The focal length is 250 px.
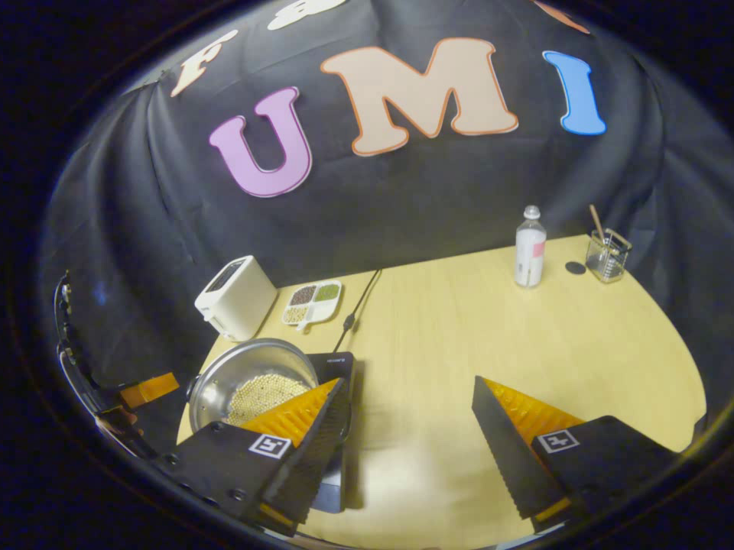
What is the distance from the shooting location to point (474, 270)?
21.82 inches

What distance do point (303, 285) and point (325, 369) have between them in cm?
39.6

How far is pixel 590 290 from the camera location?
35.8 centimetres

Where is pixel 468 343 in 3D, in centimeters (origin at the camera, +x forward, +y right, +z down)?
(39.3, 17.7, 13.9)

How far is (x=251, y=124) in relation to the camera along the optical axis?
1.405 feet

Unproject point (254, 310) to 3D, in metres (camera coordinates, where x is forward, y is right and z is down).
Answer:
(0.634, -0.319, 0.109)

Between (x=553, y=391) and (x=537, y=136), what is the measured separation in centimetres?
58.7

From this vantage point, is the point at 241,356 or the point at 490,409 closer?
the point at 490,409

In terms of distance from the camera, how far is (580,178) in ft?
1.302

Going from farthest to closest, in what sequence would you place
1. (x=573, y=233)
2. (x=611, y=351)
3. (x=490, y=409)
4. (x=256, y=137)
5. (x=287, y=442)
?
(x=573, y=233) > (x=256, y=137) > (x=611, y=351) > (x=490, y=409) > (x=287, y=442)

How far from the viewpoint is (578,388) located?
22.7 cm

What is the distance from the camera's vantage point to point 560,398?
232 millimetres

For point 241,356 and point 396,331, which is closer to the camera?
point 241,356

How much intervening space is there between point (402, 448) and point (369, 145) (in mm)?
630

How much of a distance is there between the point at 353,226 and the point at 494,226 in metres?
0.356

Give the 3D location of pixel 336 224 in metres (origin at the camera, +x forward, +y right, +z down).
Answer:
(0.602, -0.078, -0.142)

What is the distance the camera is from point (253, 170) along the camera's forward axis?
1.653 ft

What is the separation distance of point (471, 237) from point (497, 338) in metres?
0.315

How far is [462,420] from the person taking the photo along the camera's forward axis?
0.275m

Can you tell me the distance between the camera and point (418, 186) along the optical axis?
0.510 m

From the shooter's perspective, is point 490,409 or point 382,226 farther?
point 382,226

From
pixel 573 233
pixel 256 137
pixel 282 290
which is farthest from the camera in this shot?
pixel 282 290

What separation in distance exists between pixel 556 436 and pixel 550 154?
62.5cm
